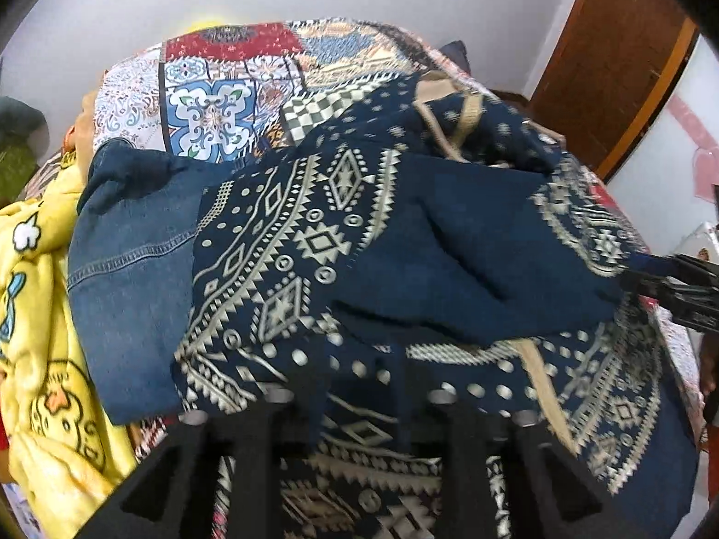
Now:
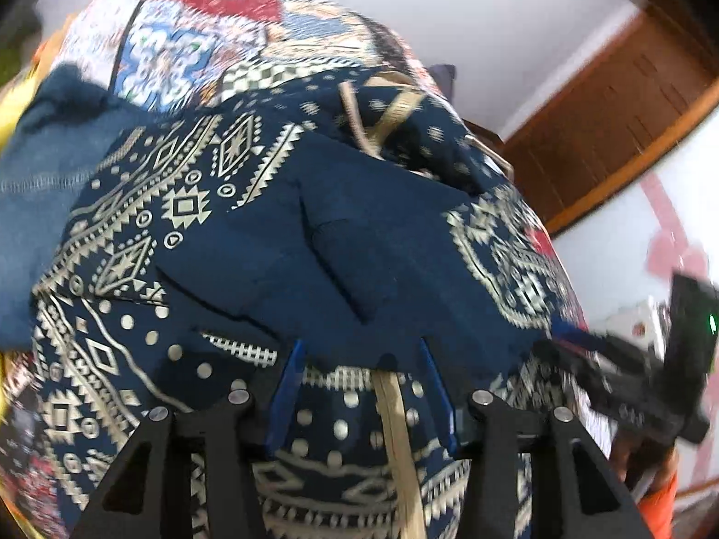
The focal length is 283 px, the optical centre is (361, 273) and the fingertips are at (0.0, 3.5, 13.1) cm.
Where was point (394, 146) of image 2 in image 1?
[471, 147]
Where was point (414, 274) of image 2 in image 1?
[525, 253]
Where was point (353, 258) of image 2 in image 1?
[481, 252]
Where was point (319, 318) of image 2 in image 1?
[469, 307]
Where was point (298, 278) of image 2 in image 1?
[447, 278]
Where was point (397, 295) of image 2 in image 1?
[518, 274]
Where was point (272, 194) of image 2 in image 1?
[400, 215]
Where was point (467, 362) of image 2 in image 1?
[578, 316]
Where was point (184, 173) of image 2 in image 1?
[303, 213]
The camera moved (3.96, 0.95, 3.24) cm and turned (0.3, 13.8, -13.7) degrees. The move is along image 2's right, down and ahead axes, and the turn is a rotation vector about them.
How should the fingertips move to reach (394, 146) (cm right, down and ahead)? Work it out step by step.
In image 1: (471, 147)
Lens distortion: large, but it has little effect on this depth
Corrected for the turn = (471, 147) rotated by (-0.3, -13.8, 13.7) degrees = (422, 177)
Shift in y = 177 − 146 = 31 px
Pixels from centre = 177 − 273 = -96 px
Depth = (focal length × move down − pixels from centre × move ahead) ÷ shift = (283 × 0.95 − (-96) × 3.24) ÷ 31 = (268.85 − (-311.04)) ÷ 31 = 579.89 ÷ 31 = 18.7 cm
Right of the camera ≈ 2.3 cm
Down from the camera ≈ -9.1 cm
Offset = (right, down, depth) − fingertips = (2.3, -9.1, 18.7) − (0.0, 3.5, 13.1) = (2.3, -12.6, 5.6) cm
Between the fingers? no
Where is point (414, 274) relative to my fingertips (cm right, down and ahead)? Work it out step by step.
In image 1: (525, 253)
Lens distortion: too large to triangulate
Depth by eye ≈ 16.6 cm
Right of the camera = (x − centre x) × depth ÷ focal length = (414 − 361) × 16.6 ÷ 283 = 3.1 cm
Down from the camera = (y − centre y) × depth ÷ focal length = (274 − 273) × 16.6 ÷ 283 = 0.1 cm
Offset = (right, down, depth) − fingertips = (3.1, 0.1, 16.6) − (0.0, 3.5, 13.1) = (3.1, -3.4, 3.5) cm
Between the fingers? no
